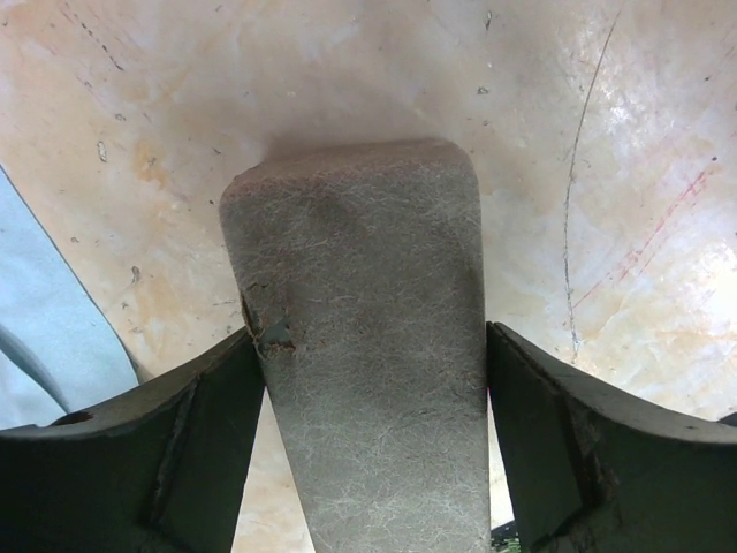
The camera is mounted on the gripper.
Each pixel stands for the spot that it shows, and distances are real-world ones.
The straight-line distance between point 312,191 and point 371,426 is 0.071 m.
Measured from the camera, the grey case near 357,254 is 0.113 m away.
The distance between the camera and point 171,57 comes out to 0.128 m.
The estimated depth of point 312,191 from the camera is 0.108 m.
